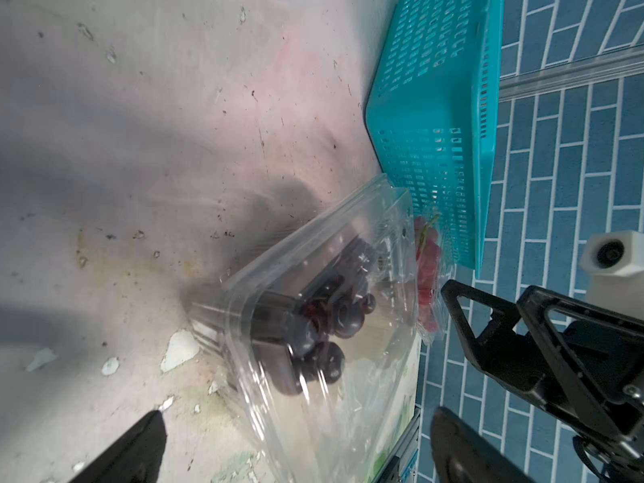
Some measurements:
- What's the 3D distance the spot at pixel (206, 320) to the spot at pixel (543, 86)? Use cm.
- About 80.7 cm
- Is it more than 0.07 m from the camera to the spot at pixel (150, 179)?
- Yes
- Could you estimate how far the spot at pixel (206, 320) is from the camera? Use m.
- About 0.139 m
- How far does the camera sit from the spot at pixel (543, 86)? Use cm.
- About 63.9 cm
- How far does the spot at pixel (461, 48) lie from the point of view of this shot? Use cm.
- About 23.5 cm
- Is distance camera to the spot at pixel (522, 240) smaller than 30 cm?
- No
